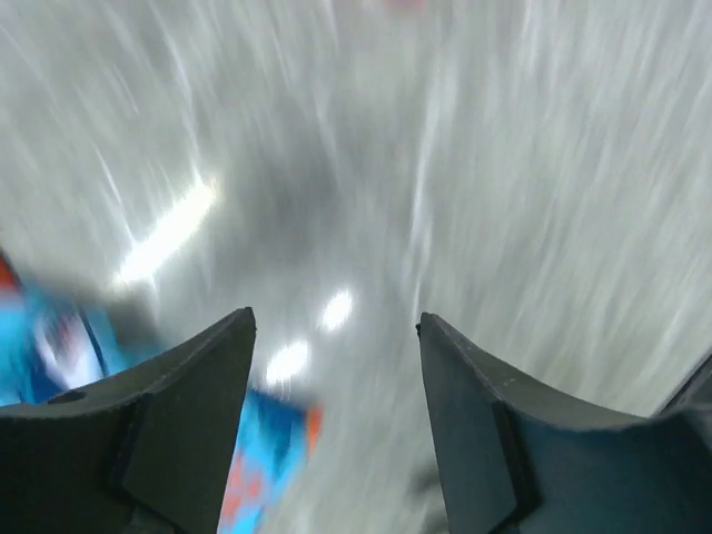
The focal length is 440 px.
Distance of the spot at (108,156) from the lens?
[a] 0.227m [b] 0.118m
[a]
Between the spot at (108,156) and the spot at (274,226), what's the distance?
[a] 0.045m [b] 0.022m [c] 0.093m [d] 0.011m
[c]
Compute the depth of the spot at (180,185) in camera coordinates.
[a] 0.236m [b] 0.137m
[a]
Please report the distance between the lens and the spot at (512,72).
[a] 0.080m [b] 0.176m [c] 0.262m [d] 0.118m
[c]
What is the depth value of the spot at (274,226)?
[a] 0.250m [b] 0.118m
[a]
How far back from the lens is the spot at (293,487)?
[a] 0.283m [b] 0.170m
[a]
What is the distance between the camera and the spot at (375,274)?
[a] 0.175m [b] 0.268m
[b]
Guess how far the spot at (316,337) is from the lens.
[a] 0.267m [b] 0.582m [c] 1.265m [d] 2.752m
[a]
